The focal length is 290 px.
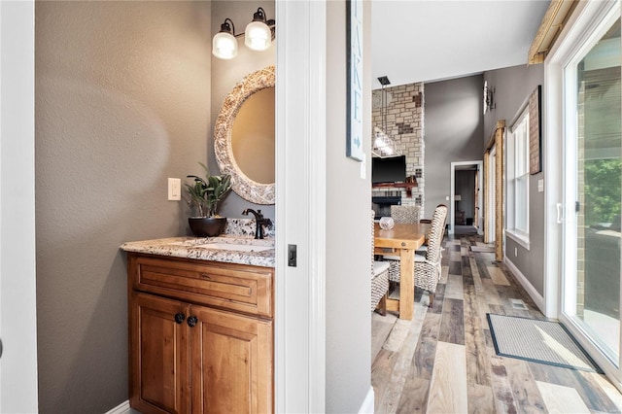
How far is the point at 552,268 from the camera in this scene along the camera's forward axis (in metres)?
2.52

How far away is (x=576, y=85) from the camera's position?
7.54ft

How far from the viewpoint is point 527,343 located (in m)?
2.14

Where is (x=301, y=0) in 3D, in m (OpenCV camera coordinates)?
(-0.03, -0.62, 0.87)

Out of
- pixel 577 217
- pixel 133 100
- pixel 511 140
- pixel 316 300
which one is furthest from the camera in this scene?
pixel 511 140

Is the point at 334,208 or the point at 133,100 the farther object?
the point at 133,100

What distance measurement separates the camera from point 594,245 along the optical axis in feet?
6.68

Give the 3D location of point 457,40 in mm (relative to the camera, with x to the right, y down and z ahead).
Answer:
(1371, -1562, 2721)

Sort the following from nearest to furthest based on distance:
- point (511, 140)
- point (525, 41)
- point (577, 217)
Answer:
point (577, 217)
point (525, 41)
point (511, 140)

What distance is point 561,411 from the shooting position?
1453 millimetres

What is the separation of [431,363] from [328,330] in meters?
1.29

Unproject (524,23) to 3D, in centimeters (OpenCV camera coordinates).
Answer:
(180, -154, 245)

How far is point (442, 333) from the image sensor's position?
2.33 m

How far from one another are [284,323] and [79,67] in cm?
136

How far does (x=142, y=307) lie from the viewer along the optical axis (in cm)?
135

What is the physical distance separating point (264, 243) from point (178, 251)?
0.42 m

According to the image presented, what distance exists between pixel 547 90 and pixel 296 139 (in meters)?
2.78

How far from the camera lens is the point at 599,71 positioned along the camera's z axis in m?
1.97

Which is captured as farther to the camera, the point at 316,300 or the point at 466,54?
the point at 466,54

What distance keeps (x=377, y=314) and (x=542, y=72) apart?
2734mm

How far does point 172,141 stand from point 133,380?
1.22 metres

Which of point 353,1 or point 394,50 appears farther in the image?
point 394,50

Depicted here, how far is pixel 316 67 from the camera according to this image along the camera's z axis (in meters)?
0.86
